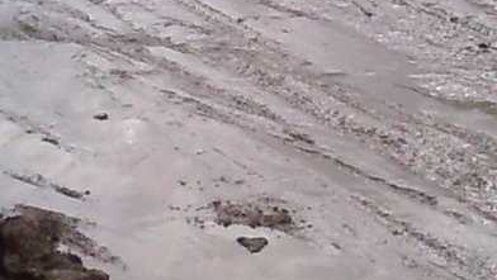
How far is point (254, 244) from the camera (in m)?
6.414
